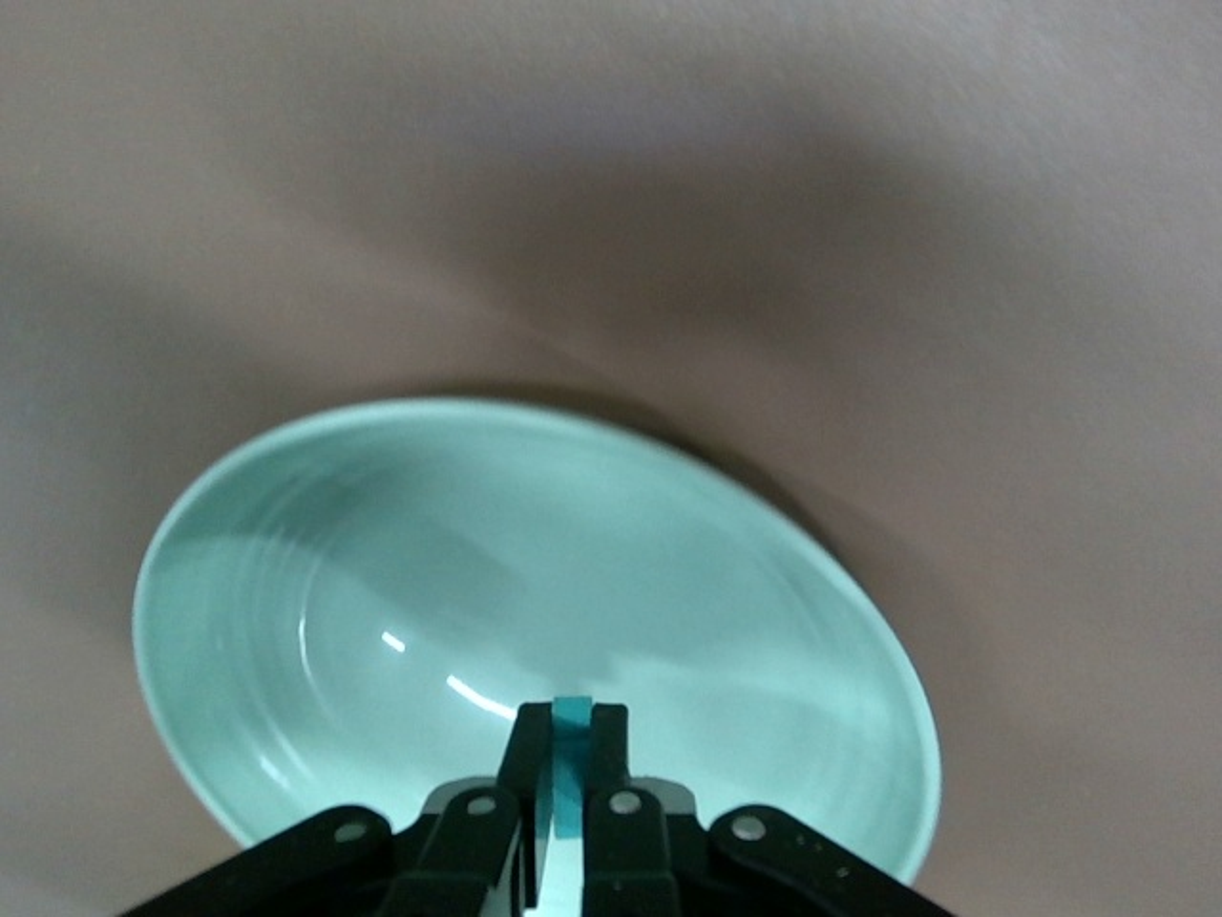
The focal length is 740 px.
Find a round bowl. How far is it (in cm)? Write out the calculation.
Location: (384, 574)
Endpoints: (136, 609), (903, 651)
Size in pixels = √((903 − 136)² + (651 − 609)²) = 768 px
Actual size ≈ 17.5 cm
Depth = focal length × actual size ÷ size in pixels = 740 × 17.5 ÷ 768 = 16.9 cm
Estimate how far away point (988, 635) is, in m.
0.172
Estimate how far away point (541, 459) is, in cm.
15.8
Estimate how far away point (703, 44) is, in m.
0.125
